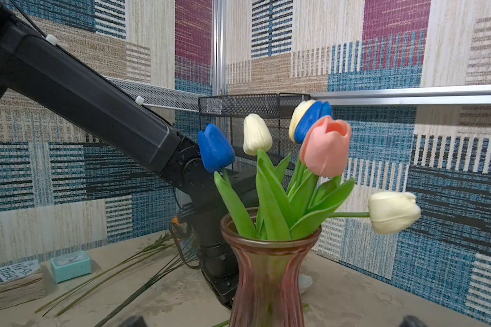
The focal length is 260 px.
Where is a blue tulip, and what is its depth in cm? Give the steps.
Pixel: (216, 149)
Edge pixels: (201, 131), (225, 167)
Span in the image = √((225 - 201)² + (167 - 131)²) = 43 px
Physical span ≈ 4.2 cm
Distance = focal length · physical span / span in the image = 260 · 4.2 / 43 = 25.4 cm
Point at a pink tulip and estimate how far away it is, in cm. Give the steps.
Pixel: (324, 152)
Edge pixels: (304, 139), (348, 153)
Span in the image = √((348 - 304)² + (153 - 139)²) = 46 px
Physical span ≈ 3.1 cm
Distance = focal length · physical span / span in the image = 260 · 3.1 / 46 = 17.5 cm
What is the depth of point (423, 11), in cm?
51.0
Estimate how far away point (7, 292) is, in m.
0.442
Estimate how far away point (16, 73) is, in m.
0.250
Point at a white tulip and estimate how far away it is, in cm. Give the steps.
Pixel: (394, 208)
Edge pixels: (392, 192), (397, 231)
Span in the image = √((397 - 392)² + (231 - 192)²) = 39 px
Physical span ≈ 3.2 cm
Distance = focal length · physical span / span in the image = 260 · 3.2 / 39 = 21.3 cm
